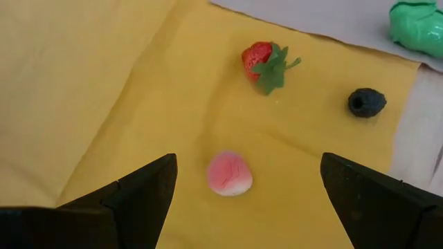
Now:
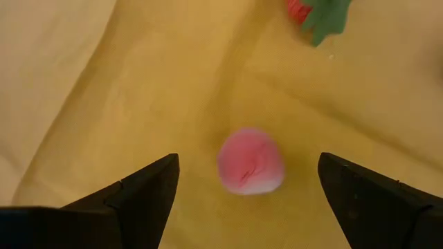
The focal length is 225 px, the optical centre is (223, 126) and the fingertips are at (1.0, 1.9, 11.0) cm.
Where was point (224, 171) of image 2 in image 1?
[211, 178]
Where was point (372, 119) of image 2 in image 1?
[306, 140]
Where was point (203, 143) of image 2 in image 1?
[196, 162]
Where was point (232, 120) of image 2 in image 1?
[216, 146]
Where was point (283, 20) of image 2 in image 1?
[245, 79]
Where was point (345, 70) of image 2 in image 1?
[286, 110]
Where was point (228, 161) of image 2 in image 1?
[213, 172]
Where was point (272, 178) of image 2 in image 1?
[244, 182]
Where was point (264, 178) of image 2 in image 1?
[239, 182]
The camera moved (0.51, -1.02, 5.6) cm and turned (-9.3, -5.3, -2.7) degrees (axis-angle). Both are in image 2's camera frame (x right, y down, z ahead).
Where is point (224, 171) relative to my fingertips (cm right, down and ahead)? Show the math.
Match in image 1: (211, 178)
Lens distortion: small
With the camera's turn undone = (211, 178) rotated by (9.3, 5.3, 2.7) degrees = (230, 140)
Disparity in y = 140 - 171 = -31 px
Pixels from centre = 140 - 126 = 14 px
Depth = (focal length * move down - pixels from centre * move ahead) / disparity = (225 * (-1.02) - 14 * 5.6) / (-31) = (-229.5 - 78.4) / (-31) = -307.9 / (-31) = 9.9 cm
Right of the camera = (x - centre x) * depth / focal length = (224 - 223) * 9.9 / 225 = 0.0 cm
Down from the camera = (y - centre y) * depth / focal length = (171 - 126) * 9.9 / 225 = 2.0 cm
From the fingertips = (right, down, depth) - fingertips = (0.0, 2.0, 9.9) - (1.0, 1.9, 11.0) = (-1.0, 0.1, -1.1) cm
Between the fingers? yes
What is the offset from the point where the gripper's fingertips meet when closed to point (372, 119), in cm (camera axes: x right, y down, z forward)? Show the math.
Match in image 1: (306, 140)
Lens distortion: small
With the camera's turn undone = (306, 140) rotated by (9.3, 5.3, 2.7) degrees = (331, 108)
Disparity in x = 331 - 372 = -41 px
Pixels from centre = 331 - 223 = 108 px
Depth = (focal length * move right - pixels from centre * move ahead) / disparity = (225 * 0.51 - 108 * 5.6) / (-41) = (114.75 - 604.8) / (-41) = -490.05 / (-41) = 12.0 cm
Right of the camera ≈ 8.1 cm
Down from the camera ≈ -0.4 cm
From the fingertips = (right, down, depth) - fingertips = (8.1, -0.4, 12.0) - (1.0, 1.9, 11.0) = (7.1, -2.3, 1.0) cm
Between the fingers? no
